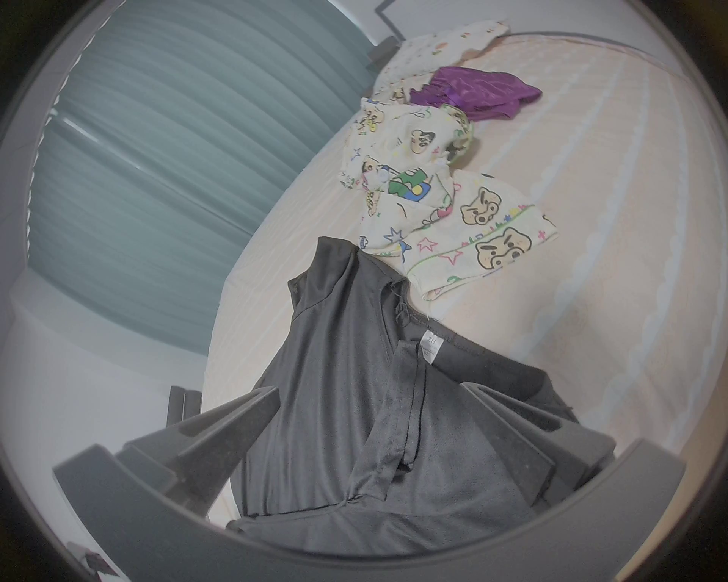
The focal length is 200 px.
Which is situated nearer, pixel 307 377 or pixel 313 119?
pixel 307 377

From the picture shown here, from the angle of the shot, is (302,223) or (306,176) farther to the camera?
(306,176)

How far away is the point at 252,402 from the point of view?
67mm

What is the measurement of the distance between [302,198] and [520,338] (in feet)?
2.472

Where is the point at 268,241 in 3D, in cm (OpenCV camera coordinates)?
(-39.1, -20.7, 74.7)

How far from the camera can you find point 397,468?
12.5 centimetres

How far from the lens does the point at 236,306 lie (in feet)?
2.282

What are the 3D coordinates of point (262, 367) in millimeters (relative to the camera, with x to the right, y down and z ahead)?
(-207, 155, 360)

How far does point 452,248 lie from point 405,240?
0.201 feet

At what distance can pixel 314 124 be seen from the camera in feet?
3.595

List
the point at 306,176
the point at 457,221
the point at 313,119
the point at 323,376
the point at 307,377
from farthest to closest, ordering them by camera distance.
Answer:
the point at 313,119 → the point at 306,176 → the point at 307,377 → the point at 323,376 → the point at 457,221

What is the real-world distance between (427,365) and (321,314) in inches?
6.67

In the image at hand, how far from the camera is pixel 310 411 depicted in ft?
0.729

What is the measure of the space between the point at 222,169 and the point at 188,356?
2076mm

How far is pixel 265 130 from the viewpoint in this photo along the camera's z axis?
100.1 cm

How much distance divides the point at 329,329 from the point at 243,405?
0.188 meters

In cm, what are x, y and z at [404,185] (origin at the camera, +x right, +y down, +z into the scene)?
(4.8, -12.5, 21.2)

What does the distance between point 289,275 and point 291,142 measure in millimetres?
1258

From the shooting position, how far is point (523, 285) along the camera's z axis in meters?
0.137

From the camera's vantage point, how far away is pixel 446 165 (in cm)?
21.0

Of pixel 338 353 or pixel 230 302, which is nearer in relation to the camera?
pixel 338 353

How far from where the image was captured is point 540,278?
12.9 centimetres

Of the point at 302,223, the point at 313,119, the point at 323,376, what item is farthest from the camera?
the point at 313,119
